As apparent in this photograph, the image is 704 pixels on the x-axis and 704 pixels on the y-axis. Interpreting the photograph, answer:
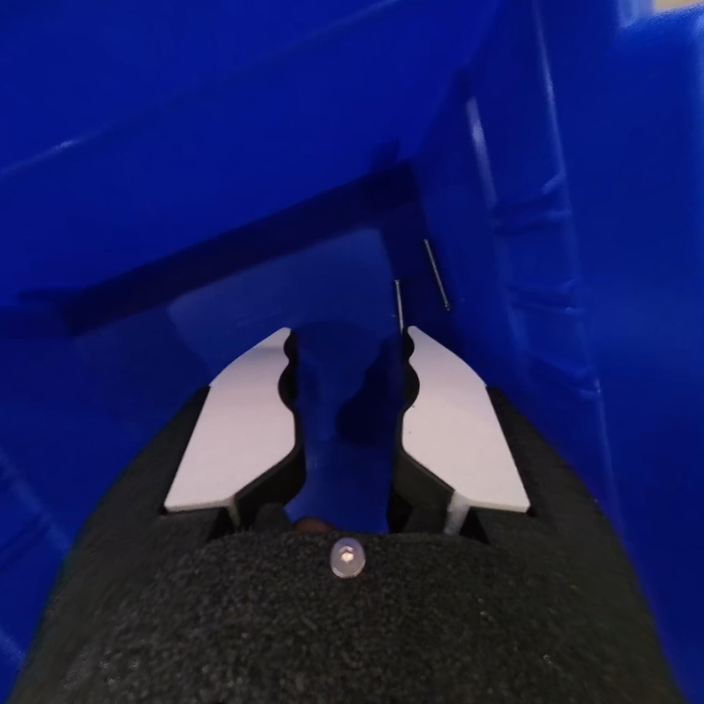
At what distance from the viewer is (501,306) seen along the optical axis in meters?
0.103

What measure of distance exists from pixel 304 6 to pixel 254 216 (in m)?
0.088

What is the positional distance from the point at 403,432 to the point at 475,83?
0.094 meters

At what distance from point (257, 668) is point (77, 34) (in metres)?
0.093

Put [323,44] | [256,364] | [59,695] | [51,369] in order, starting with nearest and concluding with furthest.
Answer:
[59,695] < [323,44] < [256,364] < [51,369]

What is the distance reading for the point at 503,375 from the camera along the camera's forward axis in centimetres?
11.9

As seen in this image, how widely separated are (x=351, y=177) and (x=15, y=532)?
0.189 meters

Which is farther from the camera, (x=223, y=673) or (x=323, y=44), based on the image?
(x=323, y=44)

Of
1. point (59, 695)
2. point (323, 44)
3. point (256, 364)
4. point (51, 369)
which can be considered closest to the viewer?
point (59, 695)

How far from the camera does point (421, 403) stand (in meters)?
0.085

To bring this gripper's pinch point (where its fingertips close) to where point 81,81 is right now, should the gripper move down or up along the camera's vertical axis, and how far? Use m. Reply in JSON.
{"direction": "up", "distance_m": 0.037}

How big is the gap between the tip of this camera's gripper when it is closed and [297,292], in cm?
3.2

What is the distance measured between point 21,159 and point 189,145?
3.3 centimetres

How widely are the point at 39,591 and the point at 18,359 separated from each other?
91 millimetres

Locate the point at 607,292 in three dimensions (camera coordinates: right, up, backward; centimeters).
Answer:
(5.4, 1.3, -6.3)

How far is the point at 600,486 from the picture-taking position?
3.44 inches

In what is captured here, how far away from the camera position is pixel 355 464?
16.9 centimetres

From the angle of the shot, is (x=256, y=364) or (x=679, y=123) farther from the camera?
(x=256, y=364)

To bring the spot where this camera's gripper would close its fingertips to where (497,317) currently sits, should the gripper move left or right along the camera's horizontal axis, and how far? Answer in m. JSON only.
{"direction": "right", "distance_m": 0.054}

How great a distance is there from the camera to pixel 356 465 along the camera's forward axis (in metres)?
0.169

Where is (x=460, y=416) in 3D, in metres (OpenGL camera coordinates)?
(0.030, -0.018, -0.081)

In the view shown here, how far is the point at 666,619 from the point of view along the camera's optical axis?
84 millimetres

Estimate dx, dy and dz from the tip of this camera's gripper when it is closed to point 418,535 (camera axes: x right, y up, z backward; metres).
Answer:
(0.013, -0.042, 0.091)

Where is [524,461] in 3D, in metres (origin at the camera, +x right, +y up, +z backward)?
(0.040, -0.026, -0.069)

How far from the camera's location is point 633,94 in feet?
0.152

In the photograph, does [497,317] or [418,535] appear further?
[497,317]

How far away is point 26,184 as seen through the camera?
68mm
